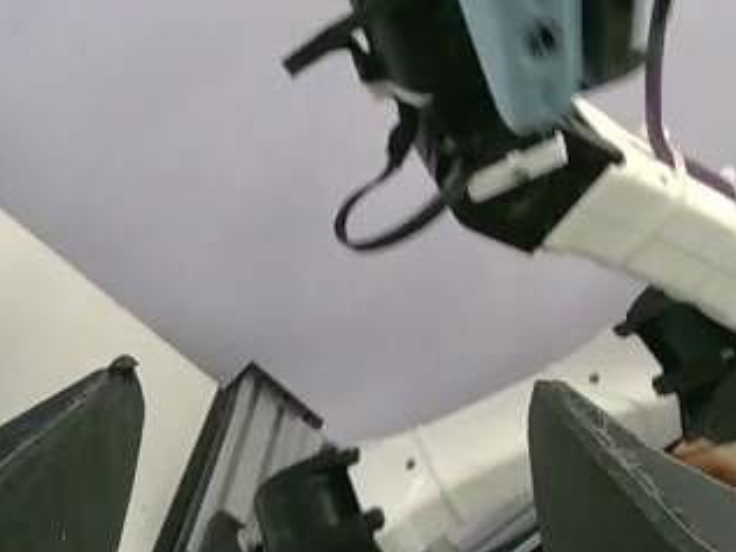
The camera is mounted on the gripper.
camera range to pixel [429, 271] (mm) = 853
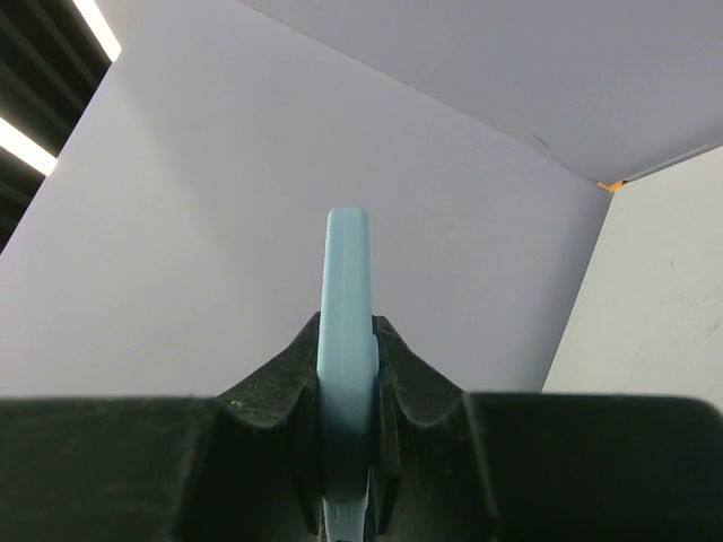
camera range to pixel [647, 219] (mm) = 717
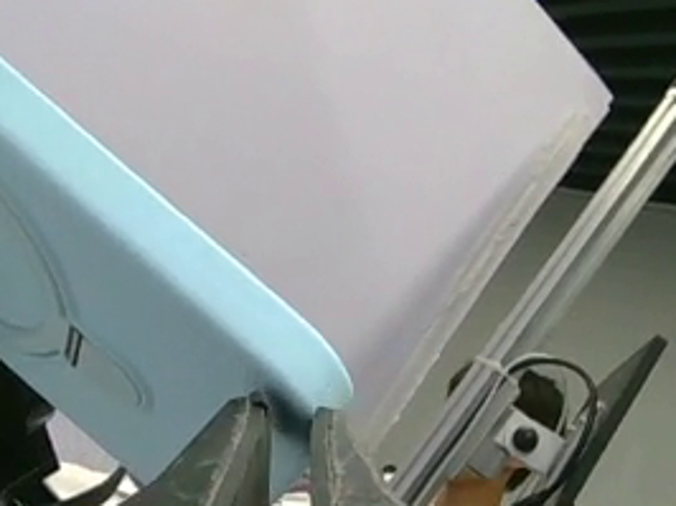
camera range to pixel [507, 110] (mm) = 975
